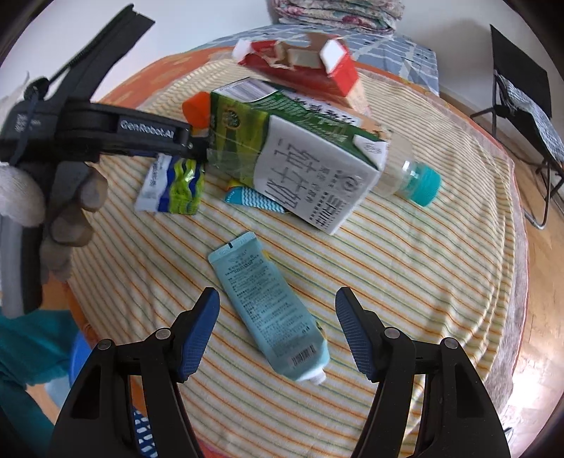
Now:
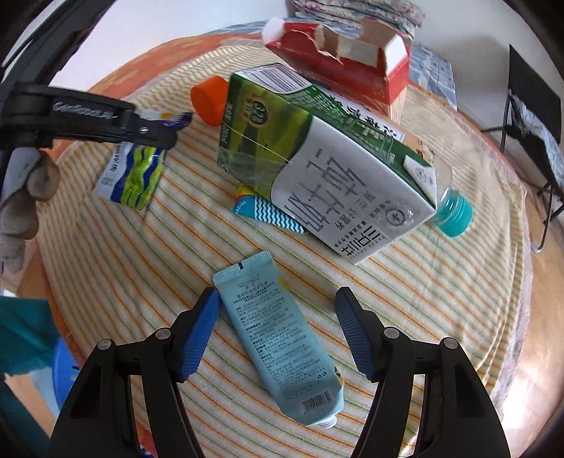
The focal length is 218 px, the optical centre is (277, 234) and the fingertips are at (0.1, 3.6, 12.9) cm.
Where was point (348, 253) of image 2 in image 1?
[322, 223]
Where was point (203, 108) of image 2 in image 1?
[195, 119]
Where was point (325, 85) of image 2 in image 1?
[292, 88]
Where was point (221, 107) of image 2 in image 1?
[208, 117]
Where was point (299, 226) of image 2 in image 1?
[279, 207]
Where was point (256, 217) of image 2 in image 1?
[243, 203]
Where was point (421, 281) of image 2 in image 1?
[399, 248]
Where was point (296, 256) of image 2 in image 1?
[279, 233]
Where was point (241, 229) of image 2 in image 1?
[233, 215]
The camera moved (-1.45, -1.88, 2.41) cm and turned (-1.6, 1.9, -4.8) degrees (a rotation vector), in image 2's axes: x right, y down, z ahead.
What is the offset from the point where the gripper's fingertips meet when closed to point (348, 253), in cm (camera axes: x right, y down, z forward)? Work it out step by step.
Same point in image 1: (322, 223)
Lens distortion: too large to triangulate
Depth: about 11.6 cm
Right of the camera: about 4.0 cm
Down from the camera: about 1.0 cm
From the fingertips = (right, down, depth) - fingertips = (4.0, 1.0, 11.6) - (0.1, 3.6, 12.9) = (3.9, -2.6, -1.3) cm
Between the fingers? no
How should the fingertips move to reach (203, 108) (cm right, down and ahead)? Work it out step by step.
Same point in image 1: (195, 119)
Lens distortion: too large to triangulate
Depth: about 16.4 cm
Right of the camera: about -6.6 cm
Down from the camera: about -11.3 cm
From the fingertips = (right, down, depth) - fingertips = (-6.6, -11.3, 16.4) - (0.1, 3.6, 12.9) = (-6.7, -14.9, 3.5) cm
Between the fingers? no
